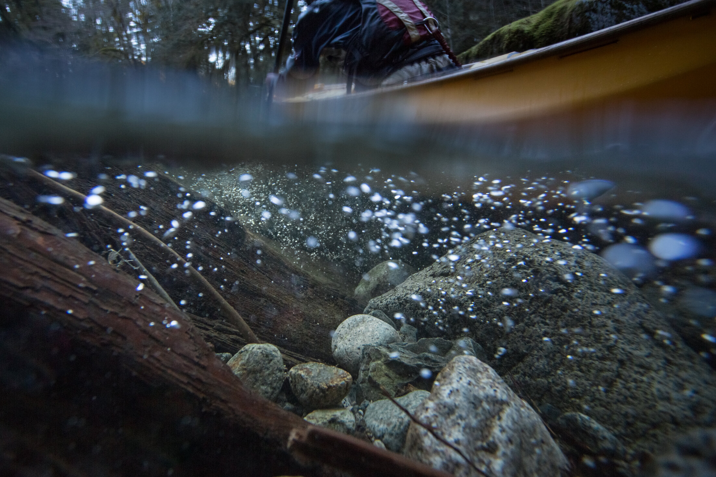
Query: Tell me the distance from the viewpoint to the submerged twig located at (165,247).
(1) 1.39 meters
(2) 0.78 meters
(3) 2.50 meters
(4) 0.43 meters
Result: (2) 0.78 meters
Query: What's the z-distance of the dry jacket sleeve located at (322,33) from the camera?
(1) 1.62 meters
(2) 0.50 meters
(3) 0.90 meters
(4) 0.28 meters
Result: (1) 1.62 meters
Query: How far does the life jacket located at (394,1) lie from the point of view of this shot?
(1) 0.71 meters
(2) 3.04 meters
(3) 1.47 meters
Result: (3) 1.47 meters
